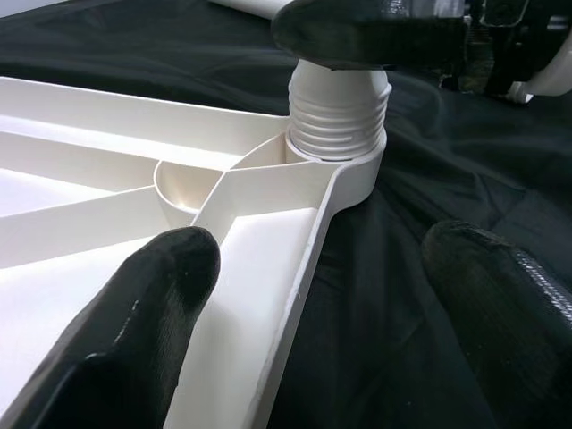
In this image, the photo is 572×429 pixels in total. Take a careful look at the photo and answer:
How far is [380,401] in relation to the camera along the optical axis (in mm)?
137

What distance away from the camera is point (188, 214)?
0.173 meters

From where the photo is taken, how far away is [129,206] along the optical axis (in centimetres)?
17.5

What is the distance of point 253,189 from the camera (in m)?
0.186

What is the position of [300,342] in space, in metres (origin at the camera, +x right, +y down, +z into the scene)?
(0.005, 0.054, 0.152)

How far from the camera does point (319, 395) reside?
13.8 cm

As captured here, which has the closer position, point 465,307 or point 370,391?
point 465,307

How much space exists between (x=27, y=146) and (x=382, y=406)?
0.783ft

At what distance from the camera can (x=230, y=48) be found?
35.3 cm

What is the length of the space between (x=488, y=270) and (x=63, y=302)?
17.1 cm

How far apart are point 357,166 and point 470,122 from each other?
129mm

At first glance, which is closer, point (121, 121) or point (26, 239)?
point (26, 239)

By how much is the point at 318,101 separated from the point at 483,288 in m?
0.124

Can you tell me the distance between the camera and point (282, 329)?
12.7 centimetres

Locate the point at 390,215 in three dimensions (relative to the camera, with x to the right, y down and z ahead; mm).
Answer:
(56, 1, 199)

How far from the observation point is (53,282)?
0.171 metres

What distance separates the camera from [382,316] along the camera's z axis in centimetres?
15.9

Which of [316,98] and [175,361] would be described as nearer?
[175,361]

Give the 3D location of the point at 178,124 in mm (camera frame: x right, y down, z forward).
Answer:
(-71, -57, 234)

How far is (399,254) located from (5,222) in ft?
0.616

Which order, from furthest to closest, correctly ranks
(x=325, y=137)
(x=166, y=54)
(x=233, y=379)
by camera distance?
(x=166, y=54) → (x=325, y=137) → (x=233, y=379)

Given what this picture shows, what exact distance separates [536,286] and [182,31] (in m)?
0.417

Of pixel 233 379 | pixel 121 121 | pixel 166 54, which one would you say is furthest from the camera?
pixel 166 54
